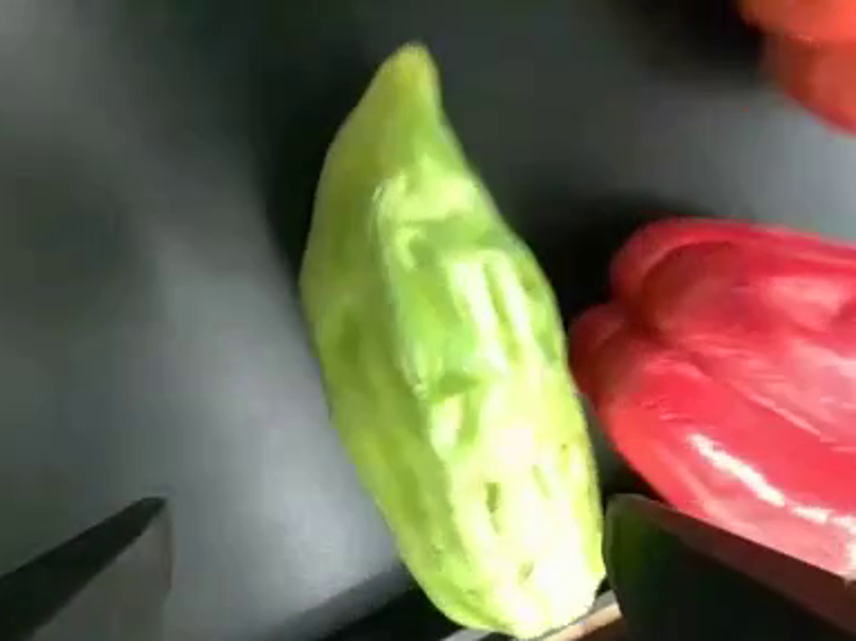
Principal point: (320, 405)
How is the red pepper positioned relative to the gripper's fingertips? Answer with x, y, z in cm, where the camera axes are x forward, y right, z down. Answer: (3.3, 8.4, -1.2)
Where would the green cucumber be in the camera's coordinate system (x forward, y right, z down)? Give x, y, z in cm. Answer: (12.8, 2.2, 0.4)
